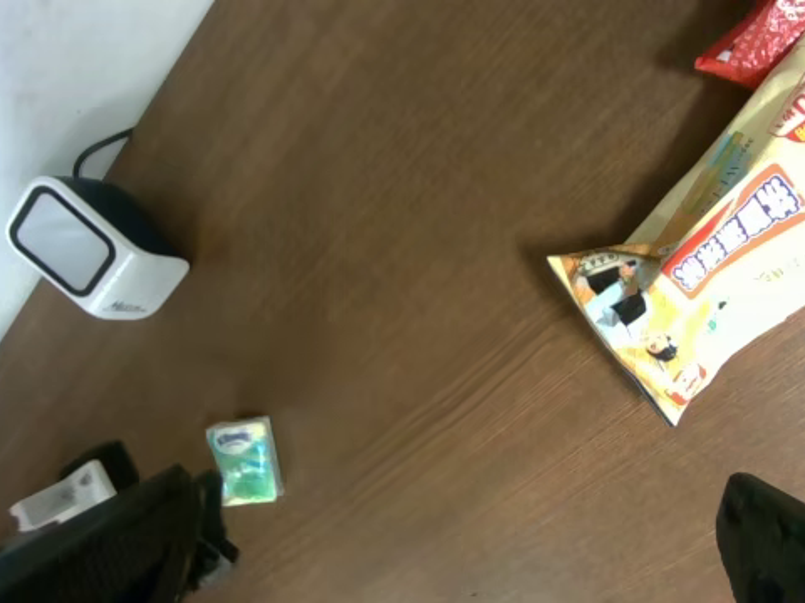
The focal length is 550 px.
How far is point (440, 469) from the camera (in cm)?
45.3
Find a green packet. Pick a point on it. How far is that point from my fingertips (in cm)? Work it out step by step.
Where the fingertips would meet: at (455, 500), depth ≈ 9.5 cm
Green packet: at (238, 441), depth ≈ 49.0 cm
Ahead = object depth - fingertip depth = 49.0 - 9.5 = 39.5 cm
Right of the fingertips ≈ -19.6 cm
Down from the fingertips ≈ 9.2 cm
Total distance = sqrt(ahead^2 + right^2 + down^2) = sqrt(39.5^2 + (-19.6)^2 + 9.2^2) = 45.0 cm
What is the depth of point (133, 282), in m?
0.488
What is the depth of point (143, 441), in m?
0.570
